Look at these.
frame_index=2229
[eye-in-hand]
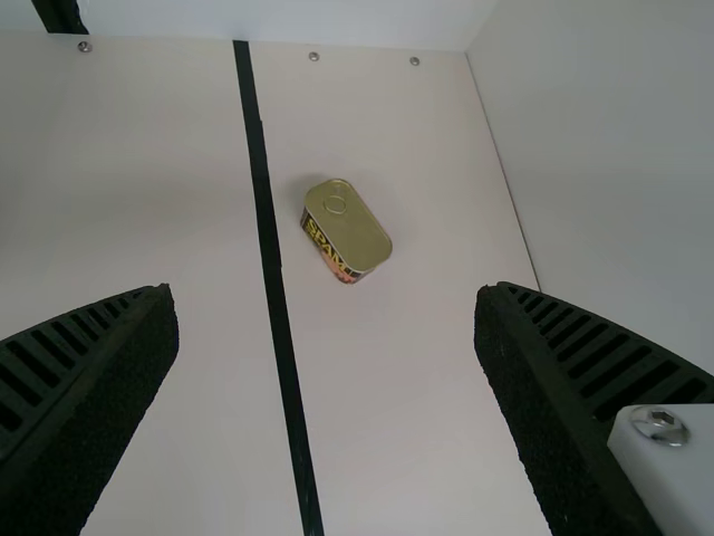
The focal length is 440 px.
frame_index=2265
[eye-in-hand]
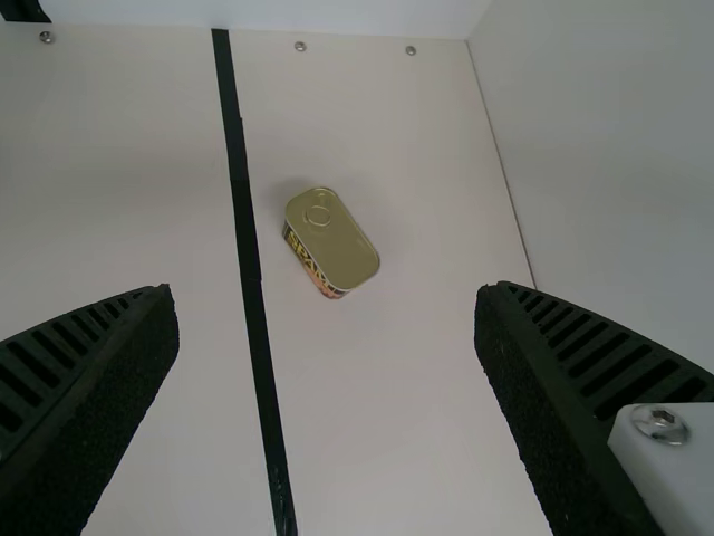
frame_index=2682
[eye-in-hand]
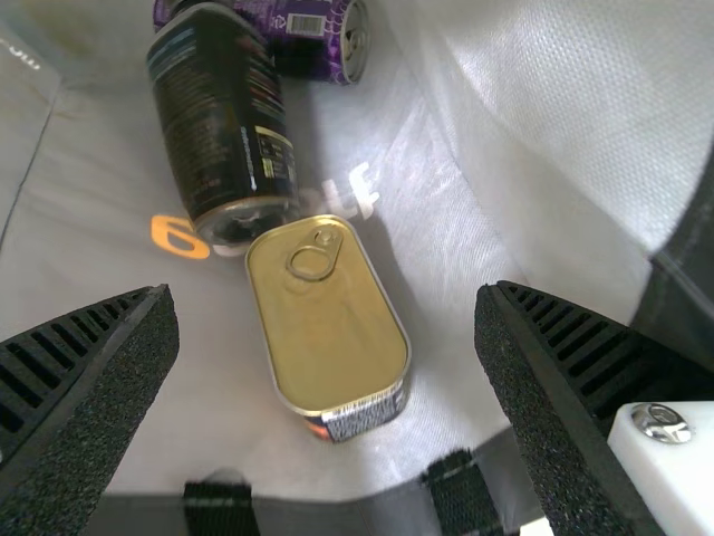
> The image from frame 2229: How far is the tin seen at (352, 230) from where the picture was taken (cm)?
43.3 cm.
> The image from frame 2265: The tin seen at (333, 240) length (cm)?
10.1 cm.
